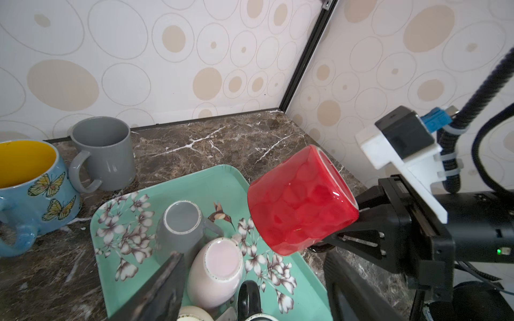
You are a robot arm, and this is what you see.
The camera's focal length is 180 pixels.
The length of the tall grey mug at <100, 135> is about 13.0 centimetres.
The distance of the red mug at <302, 203> from the green tray at <124, 229> is about 32.6 centimetres.
The distance from the camera to the tall grey mug at <100, 135> is 33.6 centimetres.
